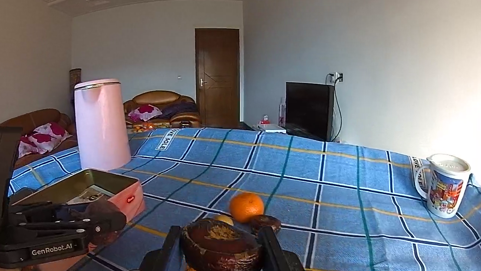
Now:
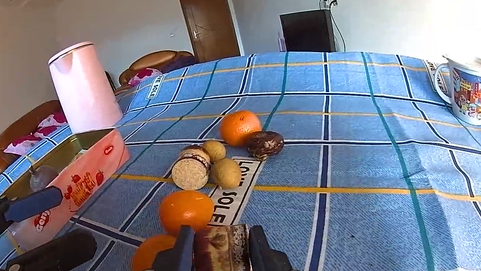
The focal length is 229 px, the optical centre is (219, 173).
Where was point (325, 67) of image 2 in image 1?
[322, 157]
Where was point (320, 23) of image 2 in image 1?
[322, 96]
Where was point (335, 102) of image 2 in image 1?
[326, 192]
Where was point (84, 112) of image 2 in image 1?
[99, 148]
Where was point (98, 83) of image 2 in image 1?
[118, 123]
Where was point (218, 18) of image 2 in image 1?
[226, 71]
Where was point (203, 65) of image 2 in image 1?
[214, 131]
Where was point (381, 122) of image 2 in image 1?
[361, 216]
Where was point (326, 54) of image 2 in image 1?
[326, 144]
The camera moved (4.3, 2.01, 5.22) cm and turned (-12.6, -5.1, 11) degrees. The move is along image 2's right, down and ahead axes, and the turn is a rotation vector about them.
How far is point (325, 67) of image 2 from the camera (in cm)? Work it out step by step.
In image 1: (322, 157)
Lens distortion: too large to triangulate
Depth: about 34.9 cm
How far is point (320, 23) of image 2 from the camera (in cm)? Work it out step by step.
In image 1: (322, 96)
Lens distortion: too large to triangulate
Depth: about 122.3 cm
